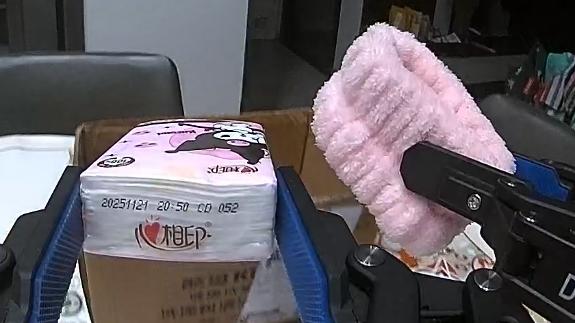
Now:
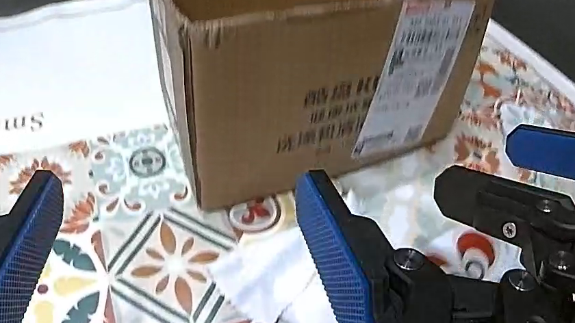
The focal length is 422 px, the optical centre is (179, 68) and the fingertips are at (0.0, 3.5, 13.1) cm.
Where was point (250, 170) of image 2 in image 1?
out of view
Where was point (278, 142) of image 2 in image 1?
[162, 311]
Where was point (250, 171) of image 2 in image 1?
out of view
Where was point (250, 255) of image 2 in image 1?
out of view
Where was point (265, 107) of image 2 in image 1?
[149, 283]
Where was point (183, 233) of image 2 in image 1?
out of view
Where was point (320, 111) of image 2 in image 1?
[199, 293]
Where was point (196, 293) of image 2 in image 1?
out of view
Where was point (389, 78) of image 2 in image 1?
[267, 270]
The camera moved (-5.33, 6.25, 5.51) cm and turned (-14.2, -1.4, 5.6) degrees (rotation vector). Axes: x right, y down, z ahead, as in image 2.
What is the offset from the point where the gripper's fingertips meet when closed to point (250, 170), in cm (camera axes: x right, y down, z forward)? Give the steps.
In image 1: out of view, so can't triangulate
Estimated depth ≈ 26.7 cm
Right of the camera ≈ 4.6 cm
Down from the camera ≈ 6.6 cm
From the fingertips = (right, down, depth) − fingertips = (4.6, 6.6, 26.7) − (0.0, 3.5, 13.1) = (4.6, 3.1, 13.6) cm
Would the fingertips close on that exact spot? no
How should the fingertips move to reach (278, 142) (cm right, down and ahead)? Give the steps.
In image 1: (162, 311)
Lens distortion: noticeable, but triangulation still works here
With the camera's turn undone = (162, 311) rotated by (14.2, 1.4, -5.6) degrees = (190, 187)
Shift in x = 190 − 278 = -88 px
Pixels from centre = 190 − 179 = 11 px
Depth = (focal length × move right − pixels from centre × move ahead) ÷ shift = (422 × (-5.33) − 11 × 5.51) ÷ (-88) = (-2249.26 − 60.61) ÷ (-88) = -2309.87 ÷ (-88) = 26.2 cm
Right of the camera ≈ 6.4 cm
Down from the camera ≈ 4.8 cm
From the fingertips = (right, down, depth) − fingertips = (6.4, 4.8, 26.2) − (0.0, 3.5, 13.1) = (6.4, 1.3, 13.1) cm
Would the fingertips close on that exact spot? no
